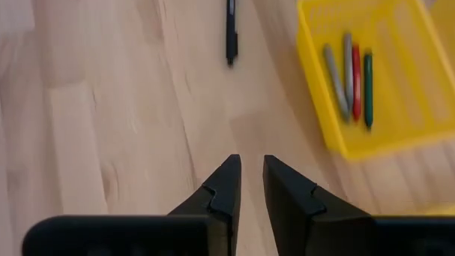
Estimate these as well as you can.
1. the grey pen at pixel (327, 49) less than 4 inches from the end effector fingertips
no
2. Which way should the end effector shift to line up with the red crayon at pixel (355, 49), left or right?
right
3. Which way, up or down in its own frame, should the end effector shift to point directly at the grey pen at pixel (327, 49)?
up
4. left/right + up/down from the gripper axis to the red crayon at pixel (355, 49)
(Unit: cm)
right 12.5 centimeters, then up 3.7 centimeters
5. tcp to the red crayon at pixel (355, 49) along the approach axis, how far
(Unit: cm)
approximately 18.0 centimeters
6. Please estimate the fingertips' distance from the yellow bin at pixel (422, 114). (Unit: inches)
approximately 8.5 inches
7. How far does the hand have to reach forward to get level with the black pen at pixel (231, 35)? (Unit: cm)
approximately 19.0 centimeters
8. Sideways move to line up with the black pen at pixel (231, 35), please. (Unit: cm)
left 1.1 centimeters
